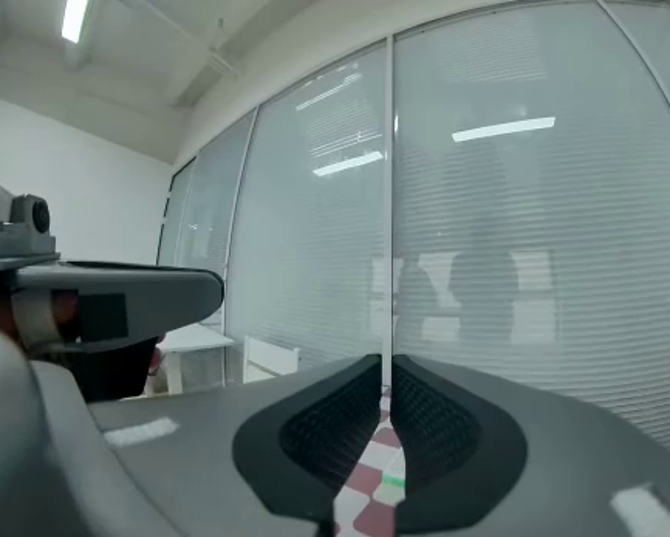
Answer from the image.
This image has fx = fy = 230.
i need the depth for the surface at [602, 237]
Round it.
14 inches.
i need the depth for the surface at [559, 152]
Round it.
17 inches.
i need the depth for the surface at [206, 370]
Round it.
58 inches.
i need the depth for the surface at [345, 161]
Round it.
36 inches.
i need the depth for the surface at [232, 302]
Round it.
52 inches.
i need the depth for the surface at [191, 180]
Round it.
82 inches.
